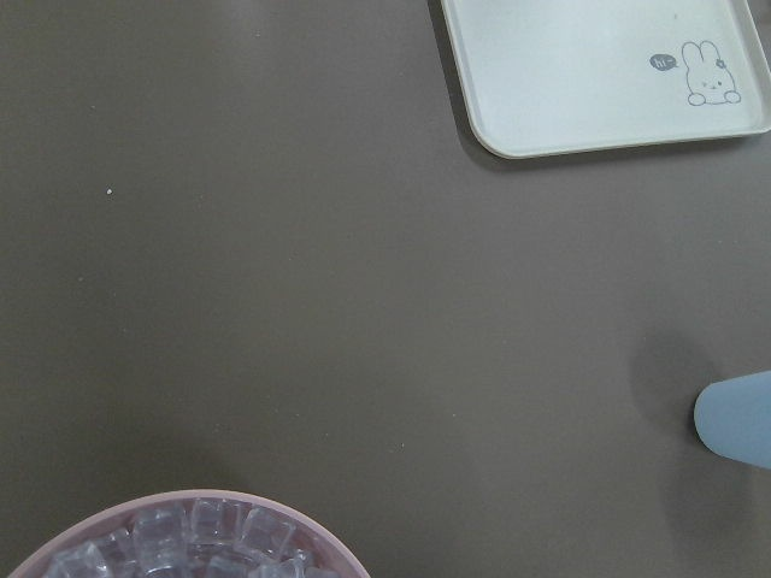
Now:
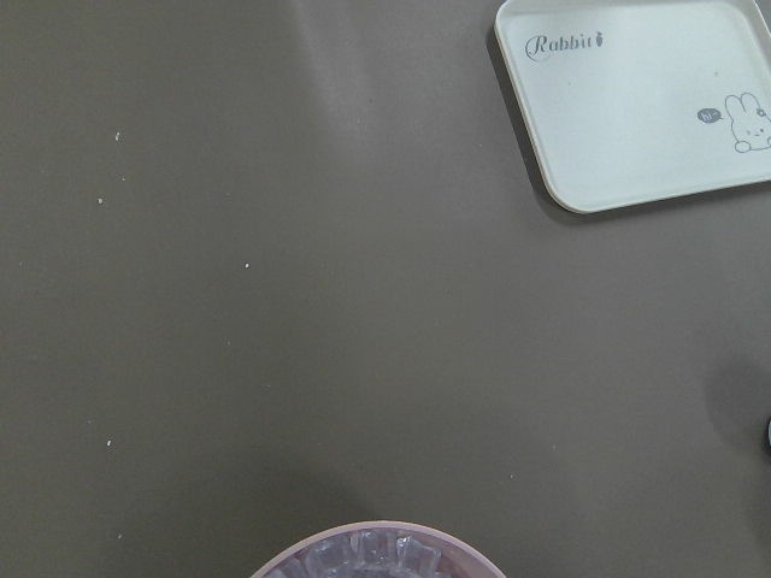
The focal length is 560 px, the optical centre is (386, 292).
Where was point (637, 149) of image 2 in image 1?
[579, 93]
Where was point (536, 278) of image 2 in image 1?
[451, 227]
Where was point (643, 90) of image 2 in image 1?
[592, 28]
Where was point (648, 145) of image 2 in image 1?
[592, 88]
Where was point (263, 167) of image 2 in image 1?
[138, 79]
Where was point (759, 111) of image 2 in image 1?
[719, 62]
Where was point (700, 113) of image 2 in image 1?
[653, 59]
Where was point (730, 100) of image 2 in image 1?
[688, 47]
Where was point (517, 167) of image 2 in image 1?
[440, 102]
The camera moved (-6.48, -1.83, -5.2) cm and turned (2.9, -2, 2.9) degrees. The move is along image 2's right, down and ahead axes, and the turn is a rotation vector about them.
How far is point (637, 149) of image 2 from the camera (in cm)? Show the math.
Same point in image 1: (579, 93)
Lens distortion: small
With the camera's turn undone = (579, 93) rotated by (-2.9, 2, -2.9) degrees = (588, 112)
Disparity in x = 588 - 637 = -49 px
Pixels from centre = 588 - 386 = 202 px
Depth = (focal length * move right - pixels from centre * move ahead) / disparity = (560 * (-6.48) - 202 * (-5.2)) / (-49) = (-3628.8 - (-1050.4)) / (-49) = -2578.4 / (-49) = 52.6 cm
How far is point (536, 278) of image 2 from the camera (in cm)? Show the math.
Same point in image 1: (451, 227)
Lens distortion: small
With the camera's turn undone = (451, 227) rotated by (-2.9, 2, -2.9) degrees = (468, 252)
Disparity in x = 468 - 536 = -68 px
Pixels from centre = 468 - 386 = 82 px
Depth = (focal length * move right - pixels from centre * move ahead) / disparity = (560 * (-6.48) - 82 * (-5.2)) / (-68) = (-3628.8 - (-426.4)) / (-68) = -3202.4 / (-68) = 47.1 cm
